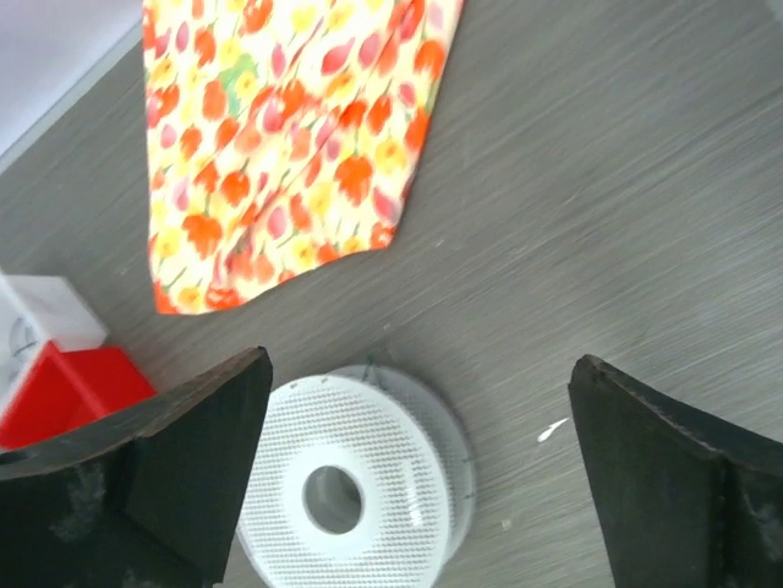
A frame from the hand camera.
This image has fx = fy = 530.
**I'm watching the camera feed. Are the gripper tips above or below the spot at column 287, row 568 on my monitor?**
Above.

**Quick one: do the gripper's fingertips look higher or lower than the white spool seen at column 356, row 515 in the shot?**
Higher.

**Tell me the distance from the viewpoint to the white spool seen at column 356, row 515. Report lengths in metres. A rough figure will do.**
Roughly 0.43 m.

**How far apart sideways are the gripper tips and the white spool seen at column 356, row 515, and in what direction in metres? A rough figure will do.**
Left by 0.06 m.

